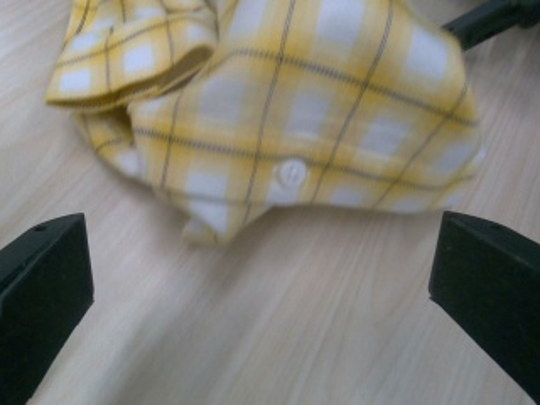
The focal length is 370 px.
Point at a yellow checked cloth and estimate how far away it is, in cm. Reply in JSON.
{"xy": [262, 105], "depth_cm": 11.4}
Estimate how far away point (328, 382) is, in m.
0.14
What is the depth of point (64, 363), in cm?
13.2
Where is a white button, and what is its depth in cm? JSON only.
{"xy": [292, 169], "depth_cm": 12.7}
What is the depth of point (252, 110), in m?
0.11
